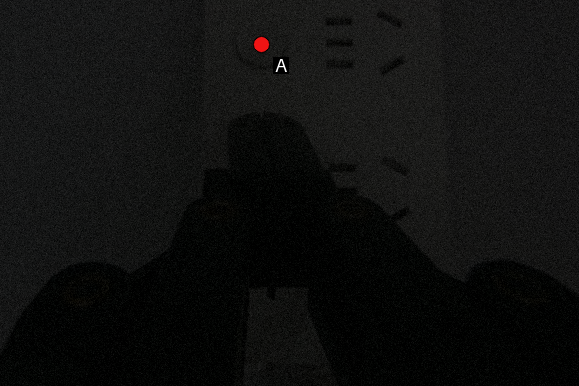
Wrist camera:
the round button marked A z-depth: 11 cm
